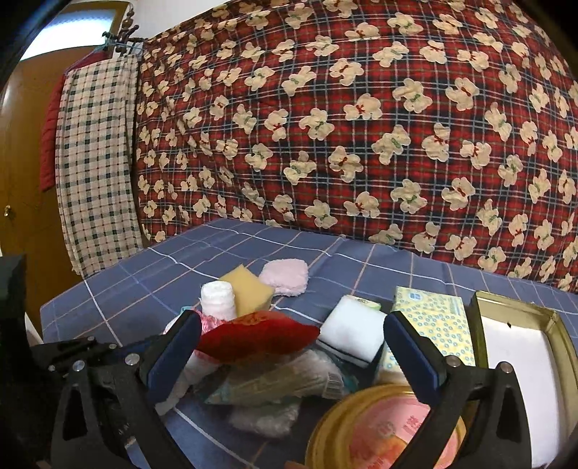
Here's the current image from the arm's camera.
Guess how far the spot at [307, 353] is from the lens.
Approx. 0.163 m
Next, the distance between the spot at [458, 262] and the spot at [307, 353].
Approx. 0.439 m
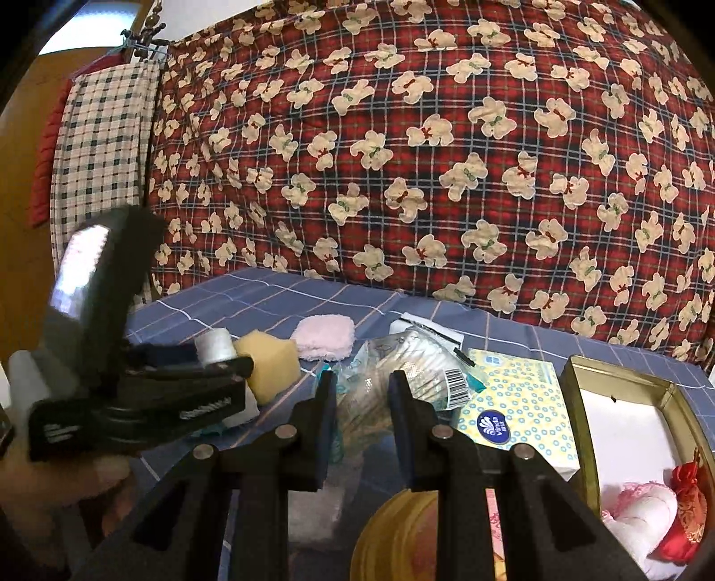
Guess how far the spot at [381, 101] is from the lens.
Approx. 0.360 m
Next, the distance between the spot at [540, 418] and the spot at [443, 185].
Approx. 0.360 m
